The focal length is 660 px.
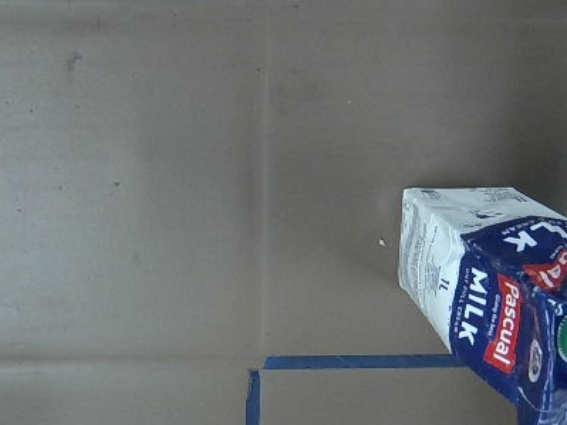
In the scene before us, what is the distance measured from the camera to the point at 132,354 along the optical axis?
45.5cm

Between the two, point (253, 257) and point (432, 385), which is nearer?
point (253, 257)

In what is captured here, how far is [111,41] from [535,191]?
0.295 m

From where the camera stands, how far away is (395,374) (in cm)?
47.8

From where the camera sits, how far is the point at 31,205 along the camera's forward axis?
16.72 inches

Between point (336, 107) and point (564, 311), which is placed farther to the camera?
point (336, 107)

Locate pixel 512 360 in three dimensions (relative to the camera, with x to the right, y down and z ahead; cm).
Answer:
(10.2, 6.6, 30.5)

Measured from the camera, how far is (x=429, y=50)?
42.8 cm

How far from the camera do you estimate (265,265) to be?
1.475 feet

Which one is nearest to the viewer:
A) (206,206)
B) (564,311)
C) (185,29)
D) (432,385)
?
(564,311)

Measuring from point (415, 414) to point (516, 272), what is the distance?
224 millimetres

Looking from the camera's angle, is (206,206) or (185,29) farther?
(206,206)

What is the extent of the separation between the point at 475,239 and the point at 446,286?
3.7 centimetres

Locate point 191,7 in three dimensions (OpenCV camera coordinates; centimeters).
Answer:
(-5.7, -12.7, 40.7)

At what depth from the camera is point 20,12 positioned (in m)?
0.397

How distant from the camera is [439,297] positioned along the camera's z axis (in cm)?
36.9

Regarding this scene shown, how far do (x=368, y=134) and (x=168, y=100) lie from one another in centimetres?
13.2

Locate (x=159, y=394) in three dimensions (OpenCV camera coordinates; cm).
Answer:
(-8.8, 12.9, 46.4)

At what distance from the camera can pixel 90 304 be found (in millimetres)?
444

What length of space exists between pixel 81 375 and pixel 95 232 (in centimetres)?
10.5

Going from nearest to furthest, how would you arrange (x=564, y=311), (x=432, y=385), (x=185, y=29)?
1. (x=564, y=311)
2. (x=185, y=29)
3. (x=432, y=385)

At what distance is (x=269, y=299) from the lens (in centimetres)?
45.5

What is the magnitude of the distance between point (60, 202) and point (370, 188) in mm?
205
